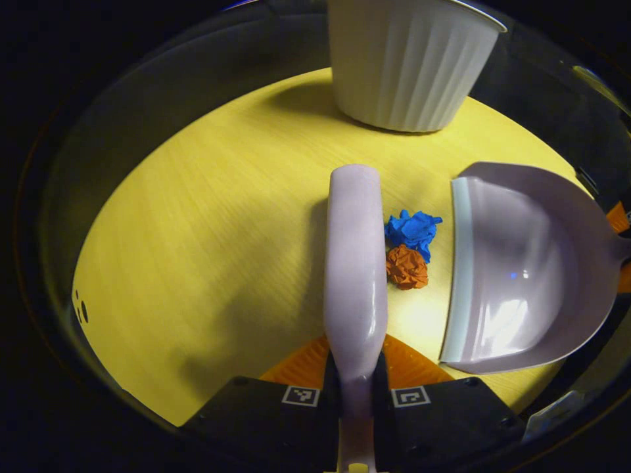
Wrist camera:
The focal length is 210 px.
<question>distance from the point at (490, 212) to the point at (507, 304) (cm)? Round it.</question>
<answer>11</answer>
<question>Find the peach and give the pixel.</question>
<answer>not in view</answer>
<question>I want to know how far the yellow table at pixel (209, 249) is from the camera. Give it in cm. Round it.</question>
<answer>17</answer>
<question>What's the distance to the point at (405, 258) from the camera position (cm)? Round it.</question>
<answer>14</answer>
